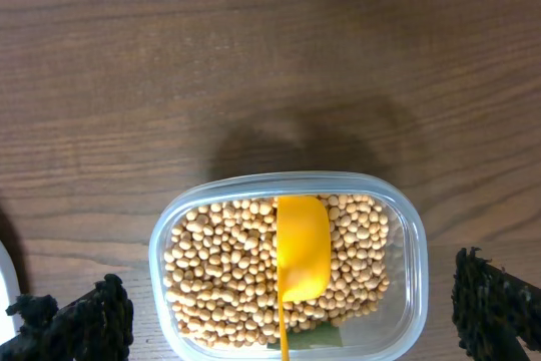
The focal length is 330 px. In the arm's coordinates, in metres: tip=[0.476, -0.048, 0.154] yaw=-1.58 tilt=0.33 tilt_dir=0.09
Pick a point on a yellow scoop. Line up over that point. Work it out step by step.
Yellow scoop: pixel (302, 246)
Spot straight below the gripper: (286, 220)
Offset right in the image ≈ 0.009 m
Offset up in the image ≈ -0.016 m
Image right, in the arm's axes = (cos(yaw), sin(yaw)) = (cos(-1.58), sin(-1.58)) = (-0.009, -1.000)
Image up, in the arm's axes = (-sin(yaw), cos(yaw)) = (1.000, -0.009)
Move = offset right × image right + offset up × image up = 0.009 × (-0.009, -1.000) + (-0.016) × (1.000, -0.009) = (-0.016, -0.009) m
New position = tip + move = (0.476, -0.048) + (-0.016, -0.009) = (0.460, -0.057) m
Distance to move = √((-0.016)² + (-0.009)²) = 0.018 m
Lined up before the move (within 0.02 m)? 0.018 < 0.02, so yes
